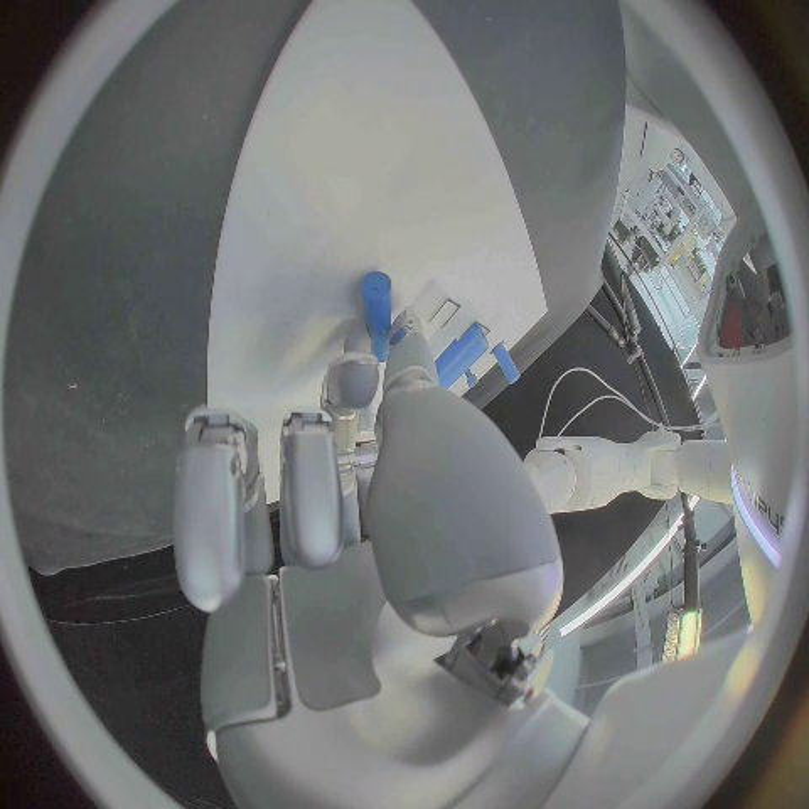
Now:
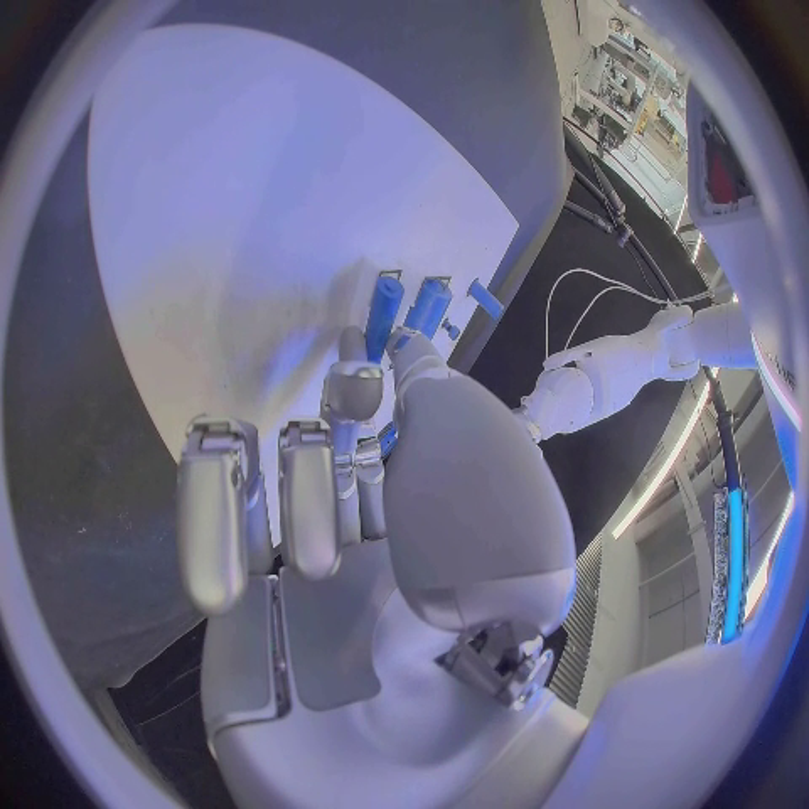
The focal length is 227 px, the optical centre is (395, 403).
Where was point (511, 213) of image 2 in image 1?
[544, 295]
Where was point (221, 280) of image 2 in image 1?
[336, 227]
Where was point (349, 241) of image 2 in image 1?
[433, 260]
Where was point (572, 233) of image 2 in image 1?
[586, 336]
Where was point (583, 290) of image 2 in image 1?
[585, 391]
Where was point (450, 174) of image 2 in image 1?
[516, 245]
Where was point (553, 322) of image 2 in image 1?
[552, 410]
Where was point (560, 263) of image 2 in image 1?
[569, 360]
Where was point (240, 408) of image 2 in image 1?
[289, 352]
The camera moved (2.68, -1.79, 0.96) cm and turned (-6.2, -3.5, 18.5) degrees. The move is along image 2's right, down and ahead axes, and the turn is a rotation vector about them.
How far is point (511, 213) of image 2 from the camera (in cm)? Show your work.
Same point in image 1: (544, 295)
Lens distortion: too large to triangulate
Estimated depth ≈ 21.6 cm
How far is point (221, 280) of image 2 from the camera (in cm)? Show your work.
Same point in image 1: (336, 227)
Lens distortion: too large to triangulate
Estimated depth ≈ 6.3 cm
